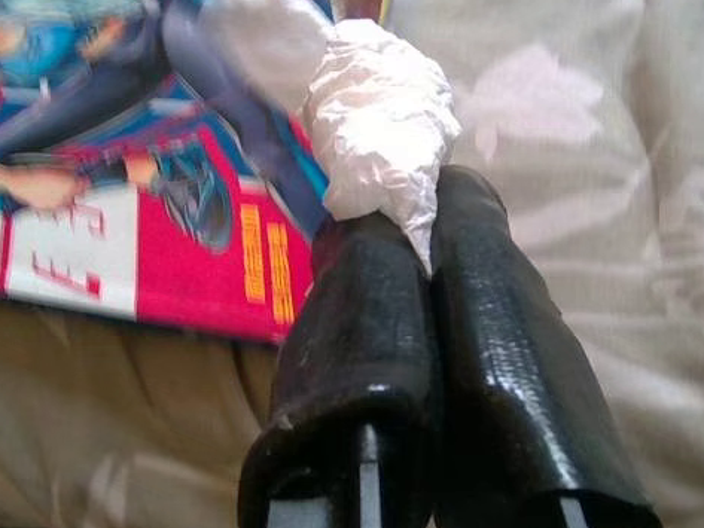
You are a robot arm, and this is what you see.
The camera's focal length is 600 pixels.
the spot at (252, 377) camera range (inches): 7.0
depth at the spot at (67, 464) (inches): 7.9
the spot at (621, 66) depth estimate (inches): 8.0
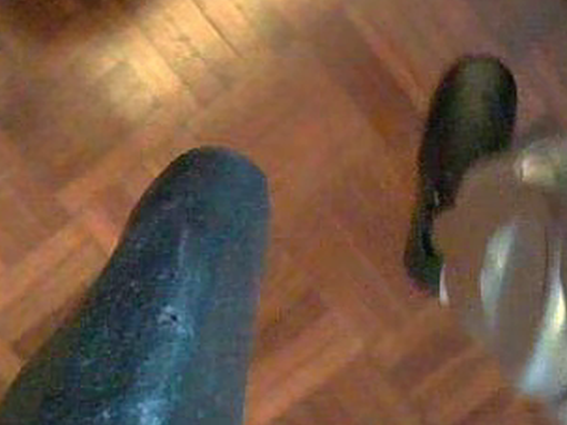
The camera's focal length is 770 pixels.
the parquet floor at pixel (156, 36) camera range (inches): 24.9
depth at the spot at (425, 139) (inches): 24.3
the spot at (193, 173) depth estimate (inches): 3.6
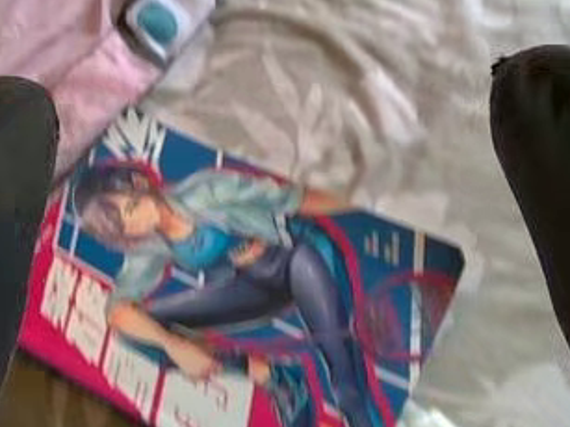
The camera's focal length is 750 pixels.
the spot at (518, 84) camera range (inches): 3.9
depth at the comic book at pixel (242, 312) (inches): 15.3
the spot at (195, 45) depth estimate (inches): 19.9
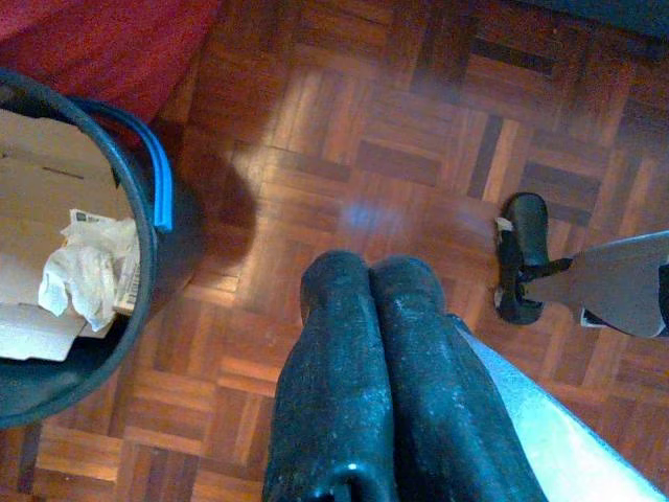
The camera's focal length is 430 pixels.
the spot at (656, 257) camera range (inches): 14.3
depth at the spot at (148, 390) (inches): 26.9
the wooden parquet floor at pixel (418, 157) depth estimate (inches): 25.4
